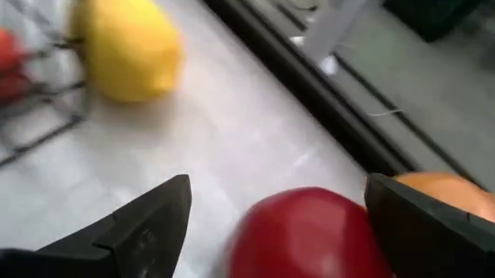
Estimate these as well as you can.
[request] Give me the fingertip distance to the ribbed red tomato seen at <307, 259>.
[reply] 0.028 m.
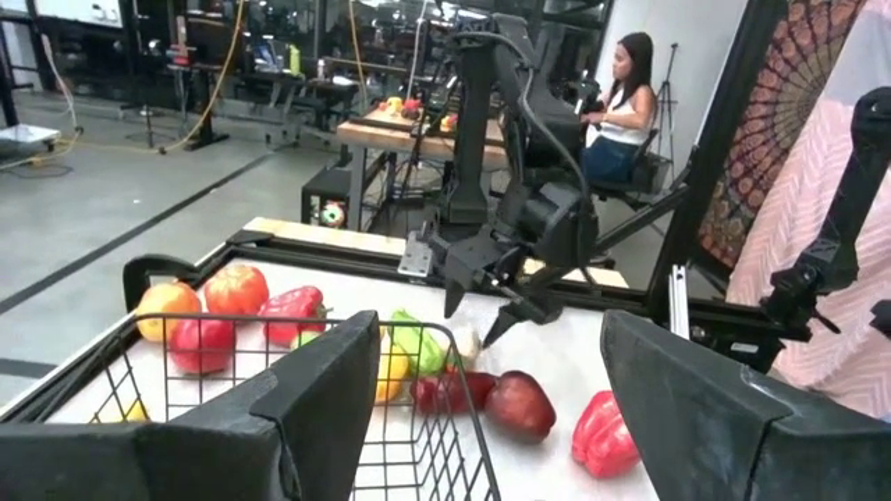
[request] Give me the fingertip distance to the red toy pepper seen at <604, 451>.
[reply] 0.393 m.
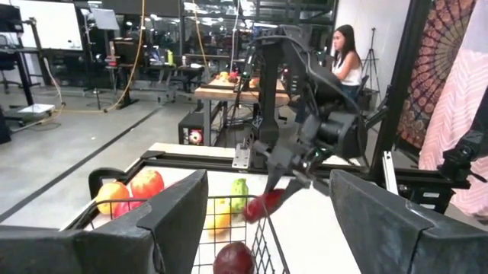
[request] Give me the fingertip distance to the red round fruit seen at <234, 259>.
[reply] 0.316 m.
